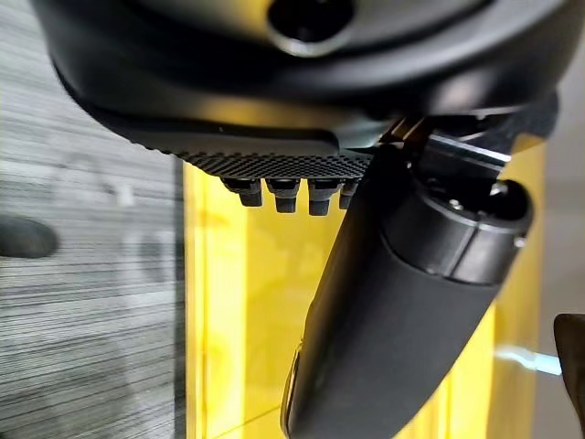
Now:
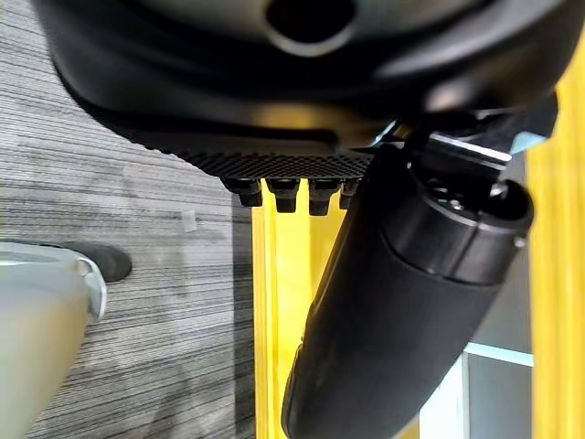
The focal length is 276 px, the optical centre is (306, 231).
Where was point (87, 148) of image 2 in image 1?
[10, 113]
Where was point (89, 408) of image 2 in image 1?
[13, 381]
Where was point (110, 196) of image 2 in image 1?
[34, 165]
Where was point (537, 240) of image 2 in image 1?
hidden
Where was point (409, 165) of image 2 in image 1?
on the gripper
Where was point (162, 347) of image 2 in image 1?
[92, 324]
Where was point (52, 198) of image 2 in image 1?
out of view
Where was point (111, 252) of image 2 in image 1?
[35, 224]
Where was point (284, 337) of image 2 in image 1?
[217, 311]
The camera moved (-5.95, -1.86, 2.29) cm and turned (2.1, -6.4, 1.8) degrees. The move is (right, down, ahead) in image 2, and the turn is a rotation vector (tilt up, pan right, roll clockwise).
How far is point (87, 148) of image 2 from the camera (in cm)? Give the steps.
In image 1: (10, 113)
Lens distortion: too large to triangulate
Depth ≈ 49.4 cm
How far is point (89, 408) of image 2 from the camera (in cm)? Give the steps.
In image 1: (13, 381)
Lens distortion: too large to triangulate
Depth ≈ 47.1 cm
